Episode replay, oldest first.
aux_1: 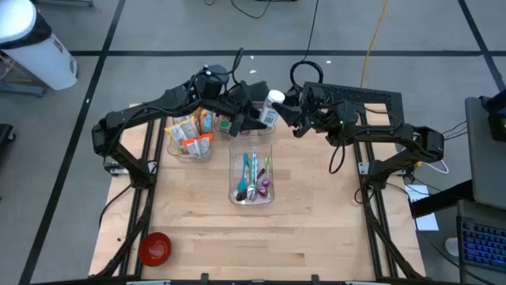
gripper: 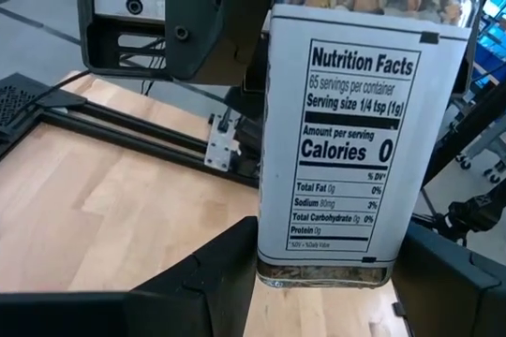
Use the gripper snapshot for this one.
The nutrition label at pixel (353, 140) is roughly 0.024 m across.
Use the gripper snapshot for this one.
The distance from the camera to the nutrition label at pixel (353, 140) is 0.074 m.
